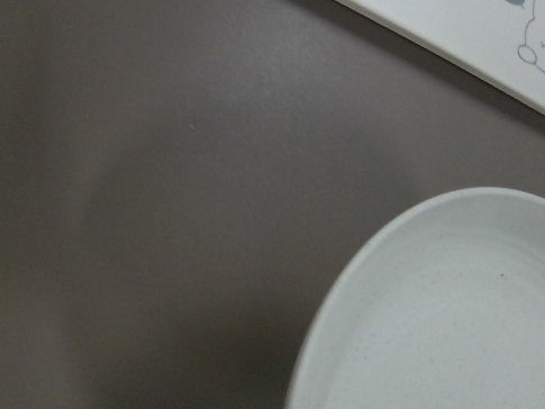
<question>What's the z-distance of the surface at (107, 251) from the camera?</question>
<answer>Looks like 24.4 cm.</answer>
<question>Depth reading at the surface at (336, 64)?</question>
<answer>Roughly 31.4 cm.</answer>
<question>Along the viewing direction, how far away is the plate at (468, 347)?</question>
<answer>20.4 cm, roughly.</answer>
<question>Tell me the distance from the viewpoint to the surface at (382, 182).</question>
<answer>32.4 cm, roughly.</answer>
<question>what depth is the surface at (506, 50) at</question>
<answer>Roughly 38.0 cm from the viewpoint.</answer>
<question>Tell me how far into the scene the surface at (89, 370) sits, measured from the camera.</question>
<answer>Depth: 23.6 cm.</answer>
